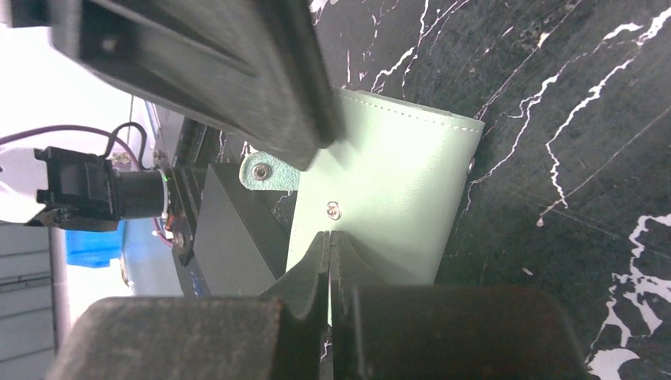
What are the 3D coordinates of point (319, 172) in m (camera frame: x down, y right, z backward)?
(-0.010, -0.008, -0.162)

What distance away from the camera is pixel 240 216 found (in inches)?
9.47

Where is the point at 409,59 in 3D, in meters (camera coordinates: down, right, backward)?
(-0.059, 0.032, -0.150)

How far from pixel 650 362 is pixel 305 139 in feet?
0.387

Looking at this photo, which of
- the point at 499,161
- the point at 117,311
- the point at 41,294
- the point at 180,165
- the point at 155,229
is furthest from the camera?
the point at 41,294

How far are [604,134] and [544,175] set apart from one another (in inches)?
0.78

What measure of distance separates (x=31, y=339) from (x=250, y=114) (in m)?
2.678

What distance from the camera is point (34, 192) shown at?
32.9 centimetres

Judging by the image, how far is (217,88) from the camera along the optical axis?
113 millimetres

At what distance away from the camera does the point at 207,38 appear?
103mm

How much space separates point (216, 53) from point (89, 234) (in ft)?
2.910

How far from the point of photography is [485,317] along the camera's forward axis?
0.038m

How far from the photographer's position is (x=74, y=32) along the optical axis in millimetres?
98

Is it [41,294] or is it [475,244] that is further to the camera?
[41,294]

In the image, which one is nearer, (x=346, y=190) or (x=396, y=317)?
(x=396, y=317)

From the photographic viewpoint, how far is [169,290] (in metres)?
0.521

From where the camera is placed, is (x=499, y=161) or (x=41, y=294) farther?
(x=41, y=294)

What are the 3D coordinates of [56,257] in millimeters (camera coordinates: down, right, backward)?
(389, -1699, -2061)

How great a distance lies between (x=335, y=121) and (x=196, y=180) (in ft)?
0.994

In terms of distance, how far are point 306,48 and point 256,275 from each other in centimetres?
15.3

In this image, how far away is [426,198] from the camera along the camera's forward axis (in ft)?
0.451

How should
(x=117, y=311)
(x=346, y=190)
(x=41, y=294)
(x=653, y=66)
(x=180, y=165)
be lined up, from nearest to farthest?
(x=117, y=311)
(x=653, y=66)
(x=346, y=190)
(x=180, y=165)
(x=41, y=294)

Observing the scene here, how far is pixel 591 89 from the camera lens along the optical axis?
100mm
